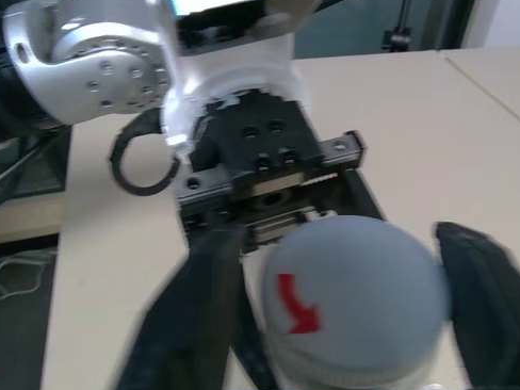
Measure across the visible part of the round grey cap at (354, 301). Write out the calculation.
Real span: about 4.9 cm
Edge pixels: (354, 215), (354, 389)
Span in pixels = 389 - 215 = 174 px
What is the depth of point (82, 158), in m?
0.484
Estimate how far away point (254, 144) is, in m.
0.152
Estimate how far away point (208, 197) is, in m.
0.151
